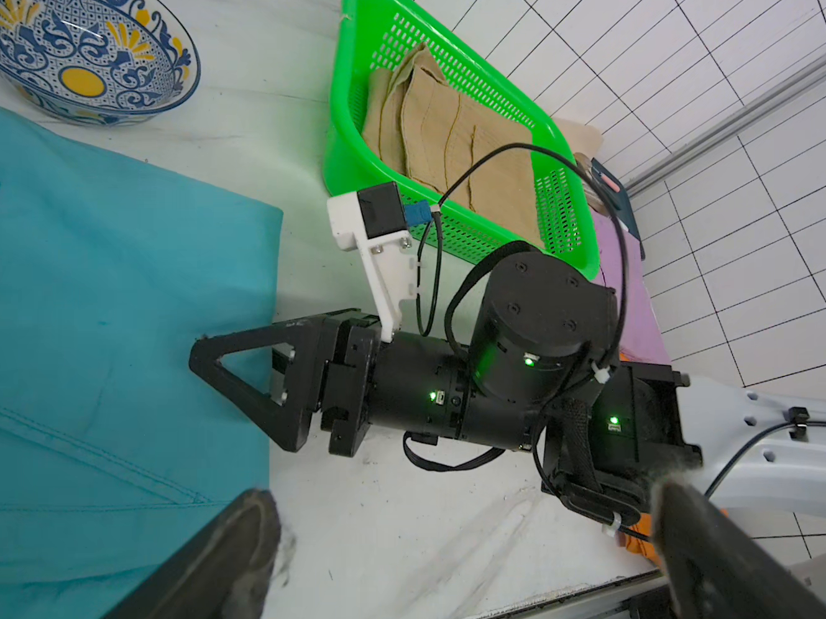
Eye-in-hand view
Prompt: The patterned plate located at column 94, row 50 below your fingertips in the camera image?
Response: No

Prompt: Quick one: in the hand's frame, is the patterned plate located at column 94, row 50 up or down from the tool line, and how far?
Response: 0.080 meters up

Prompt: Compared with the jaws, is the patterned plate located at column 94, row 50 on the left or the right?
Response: Left

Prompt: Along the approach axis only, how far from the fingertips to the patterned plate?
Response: 0.265 meters

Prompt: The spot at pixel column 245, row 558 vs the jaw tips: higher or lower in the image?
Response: Lower

